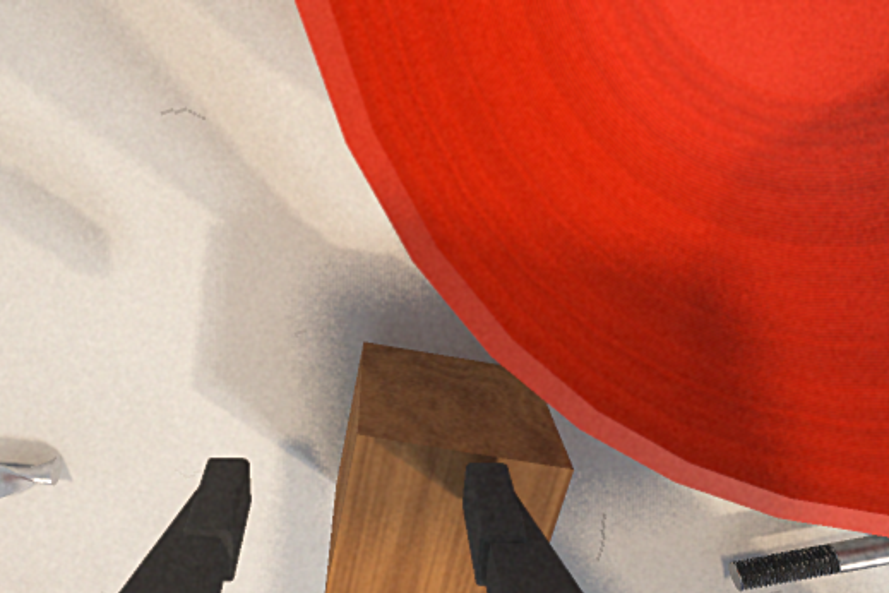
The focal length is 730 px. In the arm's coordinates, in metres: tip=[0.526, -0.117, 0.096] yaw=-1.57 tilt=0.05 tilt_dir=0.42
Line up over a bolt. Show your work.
Bolt: at (831, 561)
Spot straight below the gripper: (358, 476)
Offset right in the picture ~ 0.093 m
Offset up in the picture ~ -0.033 m
Picture right, in the arm's axes = (cos(yaw), sin(yaw)) = (cos(-1.57), sin(-1.57)) = (0.001, -1.000)
Picture up, in the arm's axes = (-sin(yaw), cos(yaw)) = (1.000, 0.001)
Move = offset right * picture right + offset up * picture up = 0.093 * (0.001, -1.000) + (-0.033) * (1.000, 0.001) = (-0.033, -0.093) m
New position = tip + move = (0.526, -0.117) + (-0.033, -0.093) = (0.493, -0.210) m
Distance to move = sqrt((-0.033)**2 + (-0.093)**2) = 0.099 m
Lined up before the move (within 0.02 m)? 0.099 >= 0.02, so no
